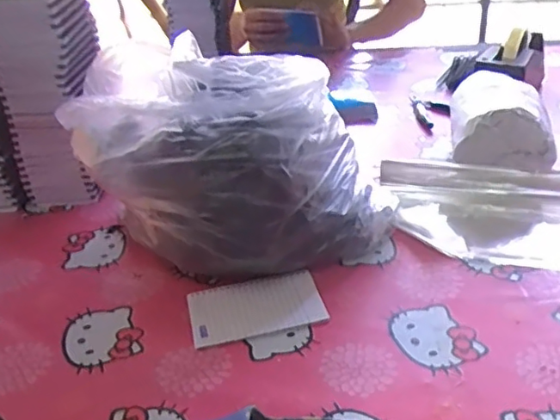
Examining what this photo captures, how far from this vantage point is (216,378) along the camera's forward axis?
20.84 inches

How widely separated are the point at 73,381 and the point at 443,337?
0.340 meters

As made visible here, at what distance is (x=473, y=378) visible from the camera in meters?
0.507

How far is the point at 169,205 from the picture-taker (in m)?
0.589

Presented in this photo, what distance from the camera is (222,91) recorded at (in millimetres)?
567

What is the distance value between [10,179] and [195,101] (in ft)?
1.229

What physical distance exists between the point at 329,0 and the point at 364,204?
35.32 inches

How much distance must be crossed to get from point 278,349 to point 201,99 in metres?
0.245

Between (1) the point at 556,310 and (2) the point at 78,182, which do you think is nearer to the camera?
(1) the point at 556,310

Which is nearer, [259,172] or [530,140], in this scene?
[259,172]

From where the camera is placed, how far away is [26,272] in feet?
2.248

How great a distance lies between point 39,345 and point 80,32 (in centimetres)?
36.7

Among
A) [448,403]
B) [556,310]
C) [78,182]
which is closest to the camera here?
[448,403]

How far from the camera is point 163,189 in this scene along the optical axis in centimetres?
59.1

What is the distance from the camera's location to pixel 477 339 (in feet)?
1.789

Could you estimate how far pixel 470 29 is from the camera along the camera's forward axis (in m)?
1.839

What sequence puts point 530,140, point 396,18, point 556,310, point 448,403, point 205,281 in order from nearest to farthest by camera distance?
1. point 448,403
2. point 556,310
3. point 205,281
4. point 530,140
5. point 396,18

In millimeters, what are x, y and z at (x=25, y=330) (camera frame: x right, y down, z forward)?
(-258, 121, 602)

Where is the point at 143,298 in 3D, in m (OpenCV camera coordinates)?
(-0.146, 0.094, 0.632)

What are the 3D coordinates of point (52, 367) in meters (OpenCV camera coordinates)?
(-0.210, 0.145, 0.549)

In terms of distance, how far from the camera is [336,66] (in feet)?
3.792

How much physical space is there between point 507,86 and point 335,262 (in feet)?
1.163

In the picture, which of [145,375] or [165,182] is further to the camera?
[165,182]
